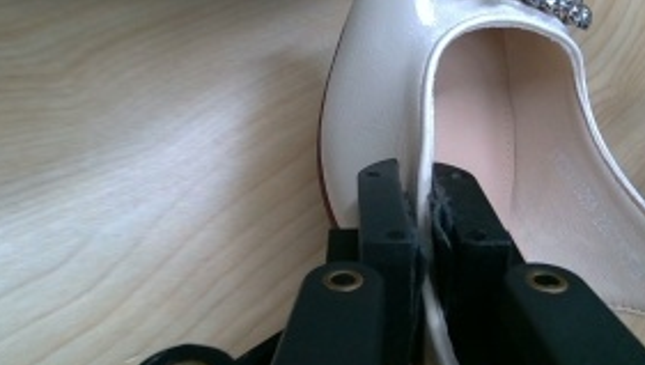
From the lens, the spot at pixel (402, 35) is about 12.9 centimeters away.
The z-distance from the camera to the cream shoe at (416, 70) is 12.1 centimeters.
The camera sees the spot at pixel (395, 340) at a depth of 8.2 centimeters.
The spot at pixel (586, 51) is at a depth of 28.9 centimeters.
Looking through the camera, the spot at pixel (643, 267) is about 13.8 centimeters away.
For the spot at pixel (191, 70) versus the spot at pixel (492, 210), the deeper object is the spot at pixel (191, 70).
